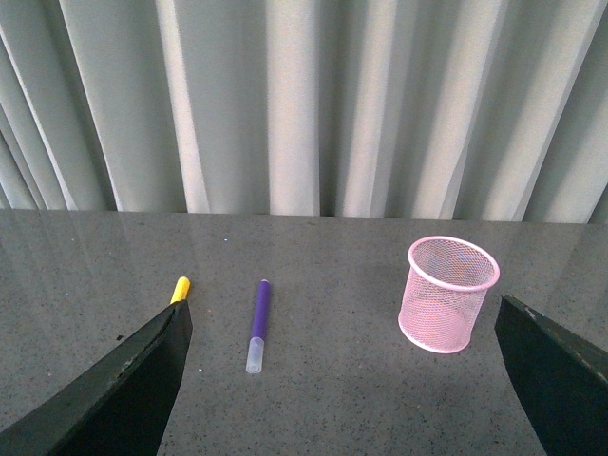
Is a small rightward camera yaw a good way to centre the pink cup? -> yes
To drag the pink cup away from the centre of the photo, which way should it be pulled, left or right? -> right
